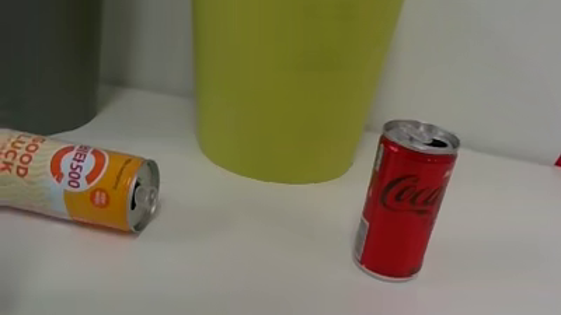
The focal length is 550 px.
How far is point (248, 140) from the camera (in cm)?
47.2
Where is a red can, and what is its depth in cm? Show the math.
Location: (404, 200)
Edge pixels: (376, 275), (426, 123)
Span in the image = sqrt((426 - 376)^2 + (275 - 123)^2) = 160 px
Real span ≈ 11.1 cm
Depth = focal length * real span / span in the image = 550 * 11.1 / 160 = 38.2 cm
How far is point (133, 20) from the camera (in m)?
0.593
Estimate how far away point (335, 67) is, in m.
0.443
